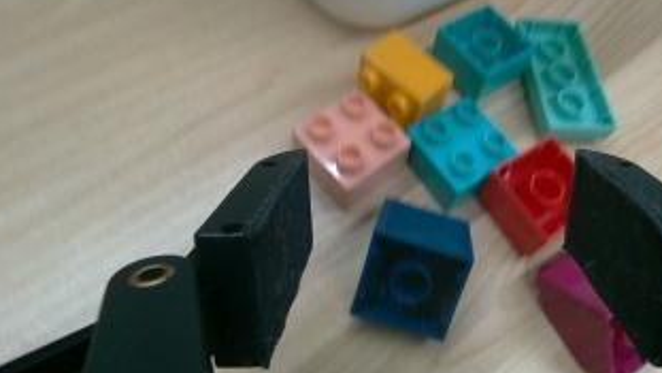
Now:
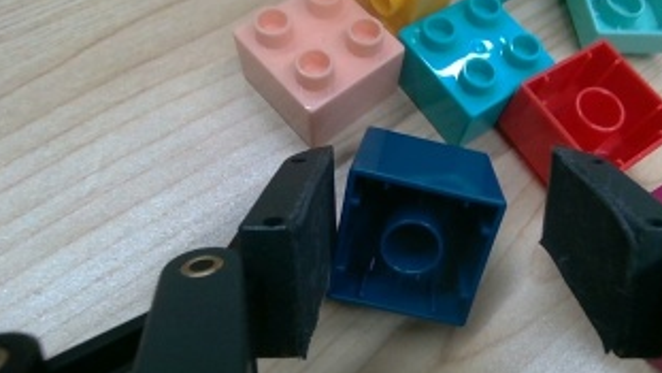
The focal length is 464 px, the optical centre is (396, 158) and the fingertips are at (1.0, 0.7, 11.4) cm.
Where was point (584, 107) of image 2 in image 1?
[536, 186]
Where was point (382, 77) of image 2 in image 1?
[394, 162]
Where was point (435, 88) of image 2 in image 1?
[432, 170]
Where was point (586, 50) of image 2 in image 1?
[539, 143]
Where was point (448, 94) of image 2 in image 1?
[441, 176]
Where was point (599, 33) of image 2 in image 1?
[550, 127]
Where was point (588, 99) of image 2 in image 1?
[539, 179]
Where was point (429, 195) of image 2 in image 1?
[423, 251]
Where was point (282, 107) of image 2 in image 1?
[327, 187]
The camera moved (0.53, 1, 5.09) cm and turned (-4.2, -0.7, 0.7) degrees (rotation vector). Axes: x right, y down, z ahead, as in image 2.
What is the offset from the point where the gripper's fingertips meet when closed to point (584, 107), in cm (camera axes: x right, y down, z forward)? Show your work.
In image 1: (536, 186)
Lens distortion: small
With the camera's turn undone = (536, 186) rotated by (4.2, 0.7, -0.7) degrees = (542, 150)
Shift in y = 150 - 107 = 43 px
Pixels from centre = 150 - 158 = -8 px
Depth = (focal length × move down - pixels from centre × move ahead) / shift = (464 × 1 - (-8) × 5.09) / 43 = (464 - (-40.72)) / 43 = 504.72 / 43 = 11.7 cm
Right of the camera = (x - centre x) × depth / focal length = (584 - 396) × 11.7 / 464 = 4.7 cm
Down from the camera = (y - centre y) × depth / focal length = (107 - 158) × 11.7 / 464 = -1.3 cm
Offset = (right, down, depth) - fingertips = (4.7, -1.3, 11.7) - (1.0, 0.7, 11.4) = (3.7, -2.0, 0.3) cm
Would closing now pinch that exact spot? no
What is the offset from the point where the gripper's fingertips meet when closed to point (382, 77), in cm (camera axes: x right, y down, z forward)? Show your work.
In image 1: (394, 162)
Lens distortion: small
With the camera's turn undone = (394, 162) rotated by (4.2, 0.7, -0.7) degrees = (400, 128)
Shift in y = 128 - 77 = 51 px
Pixels from centre = 128 - 158 = -30 px
Depth = (focal length × move down - pixels from centre × move ahead) / shift = (464 × 1 - (-30) × 5.09) / 51 = (464 - (-152.7)) / 51 = 616.7 / 51 = 12.1 cm
Right of the camera = (x - centre x) × depth / focal length = (382 - 396) × 12.1 / 464 = -0.4 cm
Down from the camera = (y - centre y) × depth / focal length = (77 - 158) × 12.1 / 464 = -2.1 cm
Offset = (right, down, depth) - fingertips = (-0.4, -2.1, 12.1) - (1.0, 0.7, 11.4) = (-1.4, -2.8, 0.7) cm
Would closing now pinch that exact spot? no
